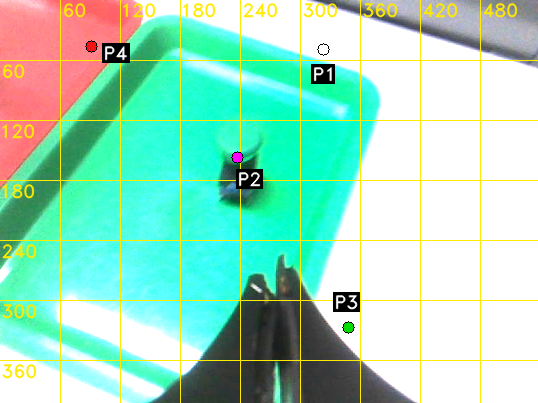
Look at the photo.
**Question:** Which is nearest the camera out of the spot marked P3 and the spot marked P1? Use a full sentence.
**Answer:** Between the spot marked P3 and the spot marked P1, the lens is nearest to the spot marked P3.

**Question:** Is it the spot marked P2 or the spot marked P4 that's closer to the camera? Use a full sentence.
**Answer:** Out of the spot marked P2 and the spot marked P4, closest to the camera is the spot marked P2.

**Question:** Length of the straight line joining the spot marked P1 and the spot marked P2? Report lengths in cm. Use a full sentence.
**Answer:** The vector from the spot marked P1 to the spot marked P2 has a length of 23.7 centimetres.

